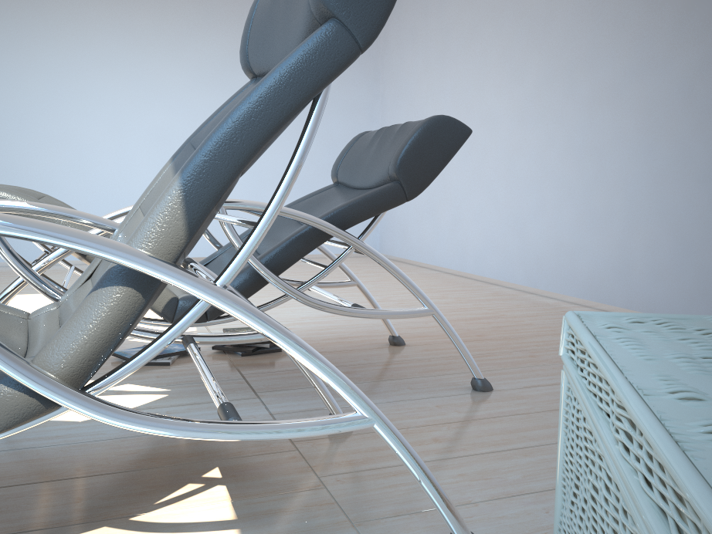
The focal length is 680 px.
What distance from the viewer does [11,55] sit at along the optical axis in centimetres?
608

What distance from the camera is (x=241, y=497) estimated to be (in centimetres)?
155

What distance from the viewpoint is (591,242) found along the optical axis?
418cm

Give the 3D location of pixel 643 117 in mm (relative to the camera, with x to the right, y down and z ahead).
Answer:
(1570, -815, 3740)

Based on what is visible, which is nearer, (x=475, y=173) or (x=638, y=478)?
(x=638, y=478)

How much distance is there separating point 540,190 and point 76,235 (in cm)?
403

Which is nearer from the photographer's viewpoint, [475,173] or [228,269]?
[228,269]

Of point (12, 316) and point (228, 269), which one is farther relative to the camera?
point (12, 316)

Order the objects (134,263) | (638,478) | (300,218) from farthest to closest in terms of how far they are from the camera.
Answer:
(300,218) → (134,263) → (638,478)

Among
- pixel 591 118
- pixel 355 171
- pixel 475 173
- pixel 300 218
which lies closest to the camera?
pixel 300 218

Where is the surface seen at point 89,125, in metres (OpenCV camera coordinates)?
(-2.46, -1.31, 6.36)

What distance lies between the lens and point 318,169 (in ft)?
23.4

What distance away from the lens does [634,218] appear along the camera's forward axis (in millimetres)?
3828

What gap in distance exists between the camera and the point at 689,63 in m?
3.44

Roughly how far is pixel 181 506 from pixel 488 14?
183 inches

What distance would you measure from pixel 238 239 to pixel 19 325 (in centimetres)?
69

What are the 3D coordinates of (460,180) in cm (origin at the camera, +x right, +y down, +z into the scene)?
(87, -72, 569)

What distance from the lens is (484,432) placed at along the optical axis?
1.98 m

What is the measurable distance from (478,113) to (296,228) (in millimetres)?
3291

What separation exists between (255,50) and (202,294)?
814 mm

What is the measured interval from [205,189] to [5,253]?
820mm

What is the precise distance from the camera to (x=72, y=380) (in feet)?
3.48

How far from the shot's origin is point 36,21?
6126 millimetres
